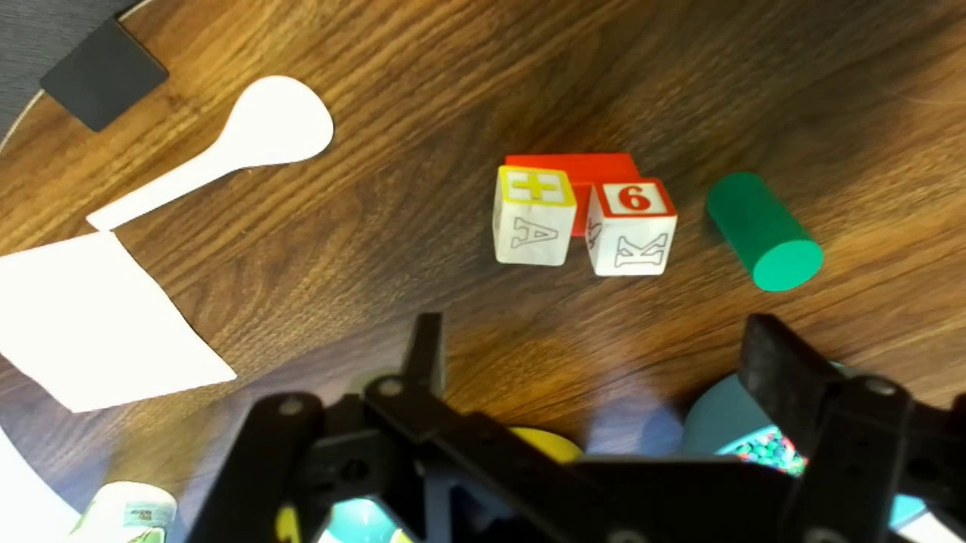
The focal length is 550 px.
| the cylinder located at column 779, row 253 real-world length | 0.063 m |
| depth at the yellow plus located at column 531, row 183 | 0.224 m |
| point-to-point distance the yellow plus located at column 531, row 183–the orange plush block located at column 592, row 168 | 0.041 m |
